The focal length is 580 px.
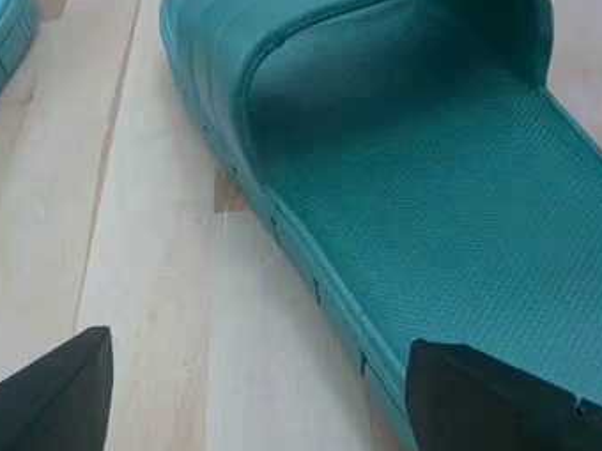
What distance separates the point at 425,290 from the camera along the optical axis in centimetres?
15.6

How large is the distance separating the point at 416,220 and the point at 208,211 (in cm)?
7.4

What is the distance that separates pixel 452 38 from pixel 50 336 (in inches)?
6.61

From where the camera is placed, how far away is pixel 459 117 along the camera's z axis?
191mm

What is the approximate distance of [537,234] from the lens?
164 mm

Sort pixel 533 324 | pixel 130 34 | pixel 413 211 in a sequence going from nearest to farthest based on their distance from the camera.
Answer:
pixel 533 324 < pixel 413 211 < pixel 130 34

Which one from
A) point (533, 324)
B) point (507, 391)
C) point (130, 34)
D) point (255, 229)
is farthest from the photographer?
point (130, 34)

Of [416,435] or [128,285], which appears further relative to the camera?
[128,285]

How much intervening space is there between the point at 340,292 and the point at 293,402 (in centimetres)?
3.4

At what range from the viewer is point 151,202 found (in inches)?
8.19

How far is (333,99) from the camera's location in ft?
0.659

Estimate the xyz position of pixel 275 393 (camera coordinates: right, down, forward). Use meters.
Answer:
(-0.008, 0.047, 0.161)

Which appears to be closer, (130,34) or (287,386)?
(287,386)

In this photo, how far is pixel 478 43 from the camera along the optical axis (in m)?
0.205

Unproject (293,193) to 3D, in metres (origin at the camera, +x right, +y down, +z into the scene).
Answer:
(-0.003, -0.009, 0.177)

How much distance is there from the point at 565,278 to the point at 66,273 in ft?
0.490

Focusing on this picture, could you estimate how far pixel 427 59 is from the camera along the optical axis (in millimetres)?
207

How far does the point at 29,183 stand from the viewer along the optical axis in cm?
21.7

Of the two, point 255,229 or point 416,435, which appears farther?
point 255,229

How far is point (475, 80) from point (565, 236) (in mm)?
62

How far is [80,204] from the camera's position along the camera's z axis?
0.209 m

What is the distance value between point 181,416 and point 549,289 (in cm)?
10.1

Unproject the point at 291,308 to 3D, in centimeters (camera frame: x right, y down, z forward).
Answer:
(-0.4, 2.6, 17.8)
